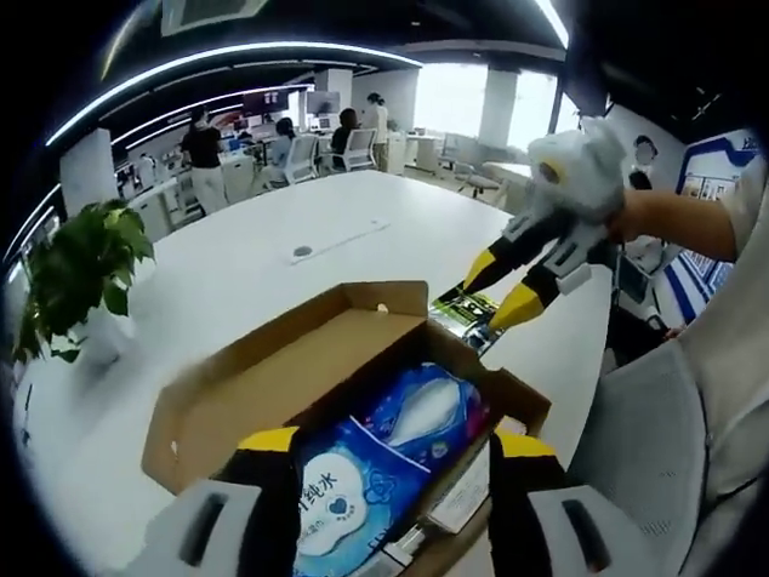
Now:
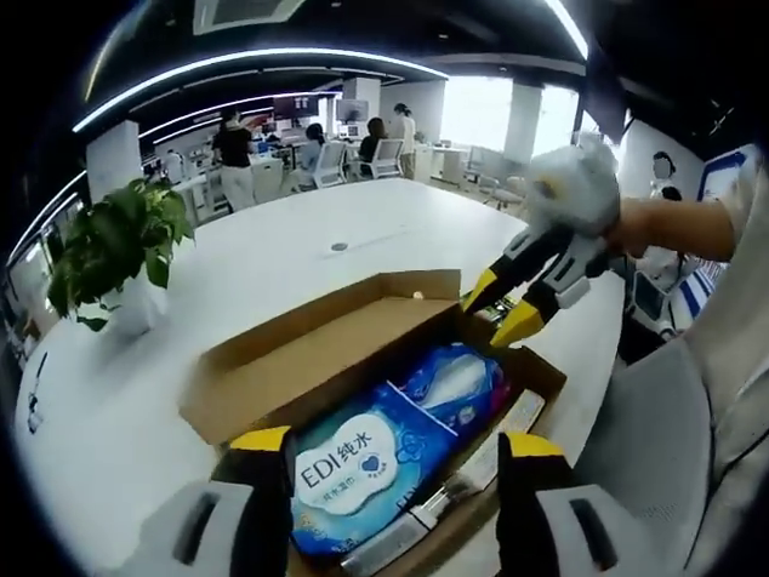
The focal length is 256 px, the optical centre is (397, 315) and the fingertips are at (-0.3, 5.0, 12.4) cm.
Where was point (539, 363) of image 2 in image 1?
[519, 386]
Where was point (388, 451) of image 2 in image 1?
[355, 493]
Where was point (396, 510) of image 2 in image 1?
[368, 551]
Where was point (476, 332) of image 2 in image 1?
[448, 350]
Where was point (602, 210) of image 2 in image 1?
[606, 196]
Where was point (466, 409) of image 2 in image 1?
[438, 443]
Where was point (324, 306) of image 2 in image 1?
[283, 325]
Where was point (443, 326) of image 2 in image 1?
[412, 344]
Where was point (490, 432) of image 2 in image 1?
[467, 467]
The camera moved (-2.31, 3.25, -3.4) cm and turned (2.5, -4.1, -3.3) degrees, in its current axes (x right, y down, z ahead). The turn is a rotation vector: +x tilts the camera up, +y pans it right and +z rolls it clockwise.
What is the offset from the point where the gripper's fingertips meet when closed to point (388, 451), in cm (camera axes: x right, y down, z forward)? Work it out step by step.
Match in image 1: (355, 493)
Lens distortion: too large to triangulate
Depth ≈ 20.4 cm
Right of the camera ≈ -0.8 cm
Down from the camera ≈ 12.0 cm
Offset = (right, down, depth) - fingertips = (-0.8, 12.0, 20.4) - (-0.3, 5.0, 12.4) = (-0.5, 7.0, 8.0) cm
If I closed now, would that point be between the fingertips? no
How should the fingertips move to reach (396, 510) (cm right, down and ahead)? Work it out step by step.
Match in image 1: (368, 551)
Lens distortion: too large to triangulate
Depth ≈ 16.7 cm
Right of the camera ≈ -0.2 cm
Down from the camera ≈ 16.2 cm
Offset = (right, down, depth) - fingertips = (-0.2, 16.2, 16.7) - (-0.3, 5.0, 12.4) = (0.1, 11.2, 4.3) cm
If I closed now, would that point be between the fingertips? no
